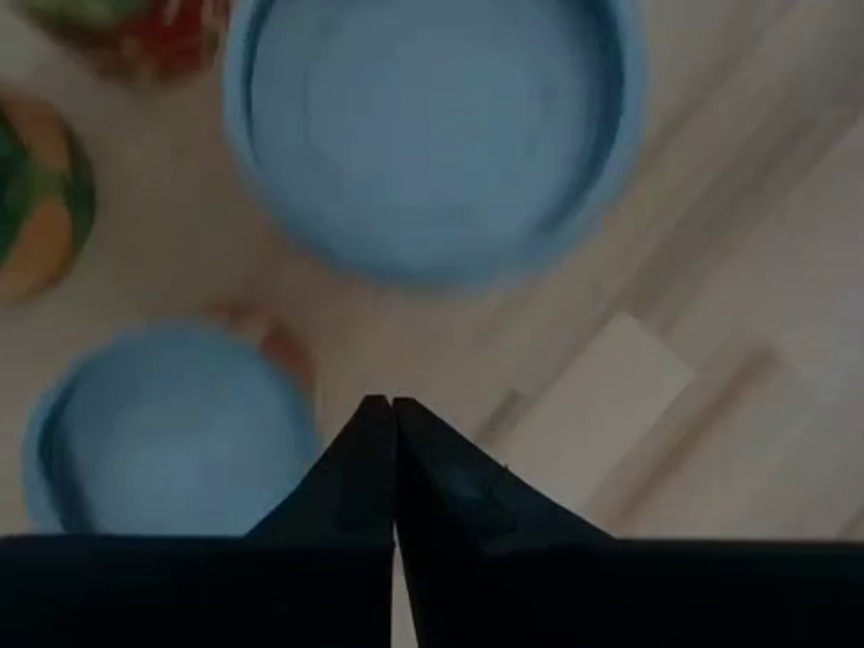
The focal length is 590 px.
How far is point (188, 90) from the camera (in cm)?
16.9
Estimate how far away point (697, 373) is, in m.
0.23
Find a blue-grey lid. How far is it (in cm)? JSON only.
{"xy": [434, 116], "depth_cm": 9.5}
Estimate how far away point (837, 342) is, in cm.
23.2
